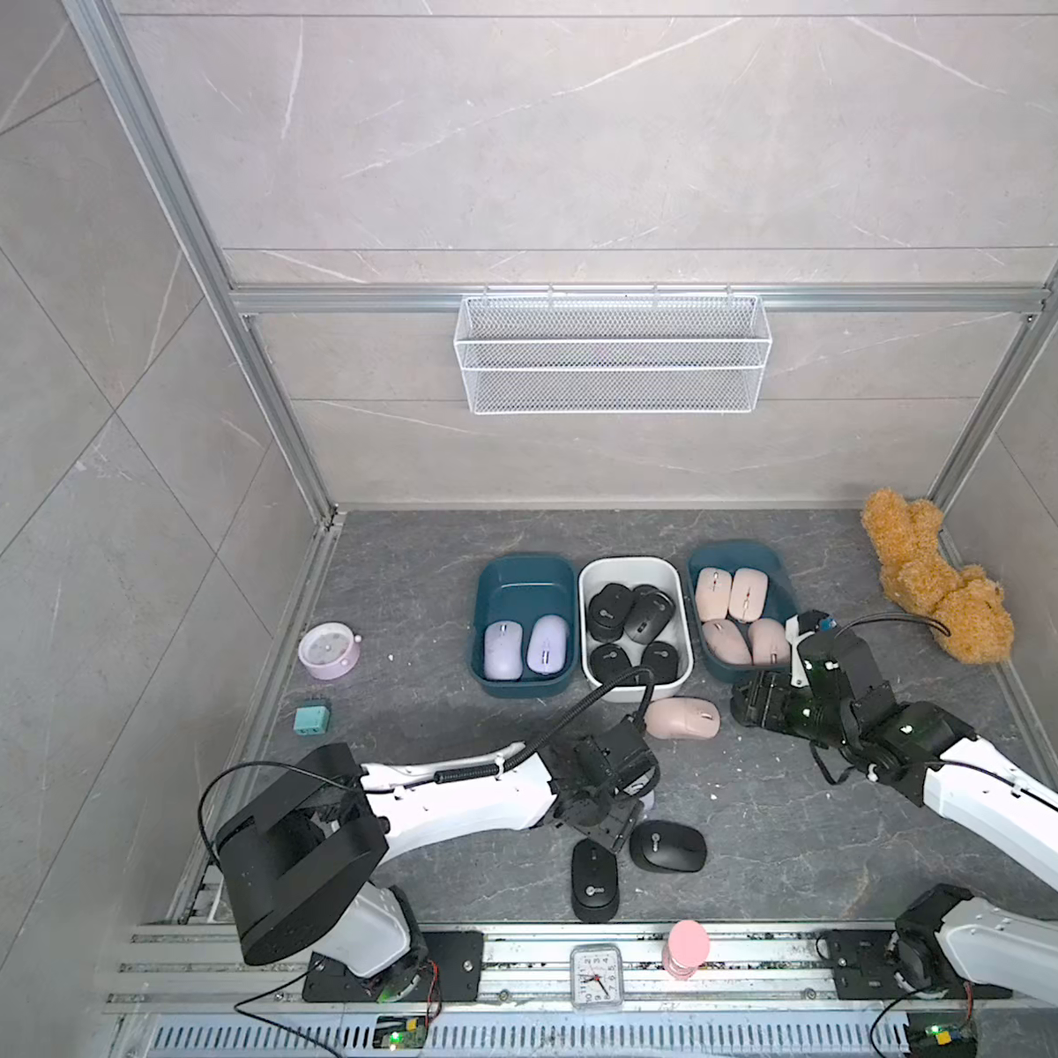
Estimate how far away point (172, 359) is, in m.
0.839
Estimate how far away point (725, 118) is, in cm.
77.1
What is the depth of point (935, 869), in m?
0.823
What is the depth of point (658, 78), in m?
0.736
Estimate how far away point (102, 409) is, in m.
0.725
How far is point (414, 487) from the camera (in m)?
1.238
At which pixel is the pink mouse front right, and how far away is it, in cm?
(721, 637), 100.4 cm
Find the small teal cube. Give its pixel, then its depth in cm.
(307, 720), 93.5 cm
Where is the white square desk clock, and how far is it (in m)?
(598, 972), 0.733 m
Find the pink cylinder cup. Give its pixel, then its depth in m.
(687, 945), 0.689 m
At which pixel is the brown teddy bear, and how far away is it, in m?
(969, 613), 0.964 m
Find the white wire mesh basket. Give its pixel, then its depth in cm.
(520, 361), 90.2 cm
